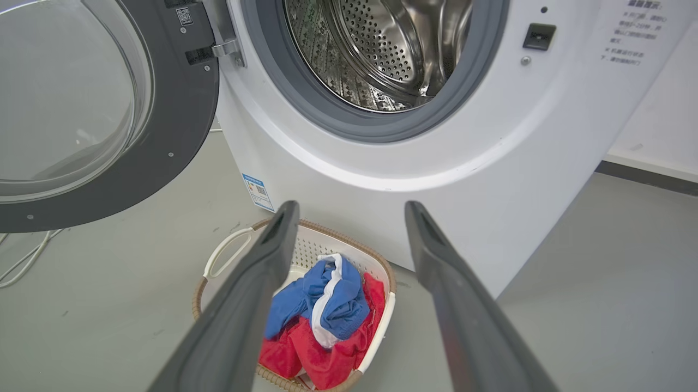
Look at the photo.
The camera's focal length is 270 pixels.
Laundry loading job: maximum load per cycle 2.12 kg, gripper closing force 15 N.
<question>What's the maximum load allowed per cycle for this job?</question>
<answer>The maximum load per cycle is 2.12 kg.</answer>
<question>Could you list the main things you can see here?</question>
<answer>Washing machine, laundry basket, clothes, gripper fingers</answer>
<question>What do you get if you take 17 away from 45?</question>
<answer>28</answer>
<question>How far away does the point at (557, 316) sit from the point where this was shot? A rough figure will do.</question>
<answer>approximately 52 centimetres</answer>
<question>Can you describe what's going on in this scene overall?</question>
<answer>A white front-loading washing machine stands on a grey floor with its round door swung open, showing a metal drum. Below it is a basket holding blue, red and white fabric. Two dark gripper fingers reach into the view from the bottom.</answer>
<question>How far does the camera sit from the point at (414, 57)? A rough figure will do.</question>
<answer>approximately 67 centimetres</answer>
<question>does the point at (244, 245) sit further than 21 centimetres away from the lens
True or false?</question>
<answer>true</answer>
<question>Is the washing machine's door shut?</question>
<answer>No, it's open.</answer>
<question>Estimate the camera's range to the washing machine at (436, 164). A rough figure will do.</question>
<answer>approximately 39 centimetres</answer>
